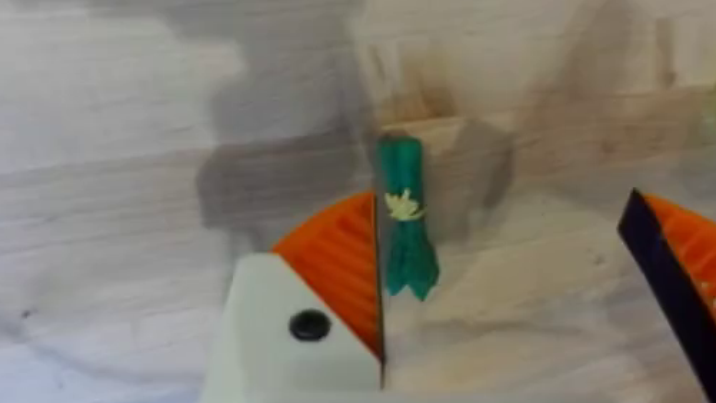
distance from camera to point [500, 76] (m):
0.32
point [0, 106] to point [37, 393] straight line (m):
0.15
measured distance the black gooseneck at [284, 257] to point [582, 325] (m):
no black gooseneck in view
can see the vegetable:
yes
